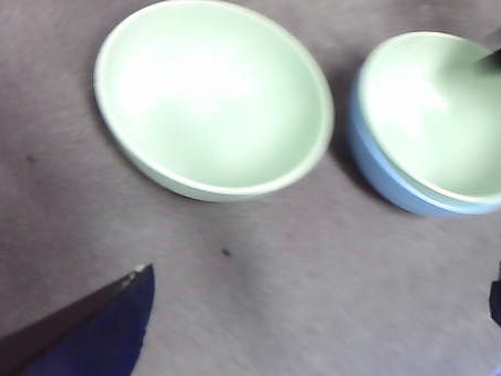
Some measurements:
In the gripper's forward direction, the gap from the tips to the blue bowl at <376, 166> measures 21.2 cm.
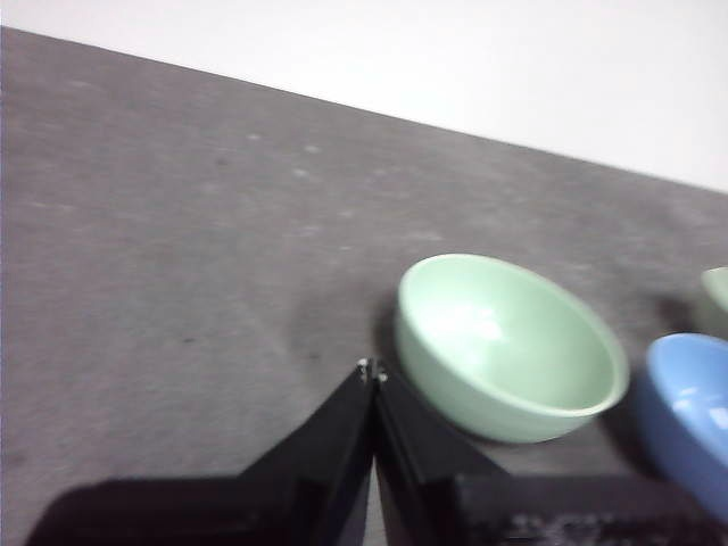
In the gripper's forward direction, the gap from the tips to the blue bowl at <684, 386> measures 19.7 cm.
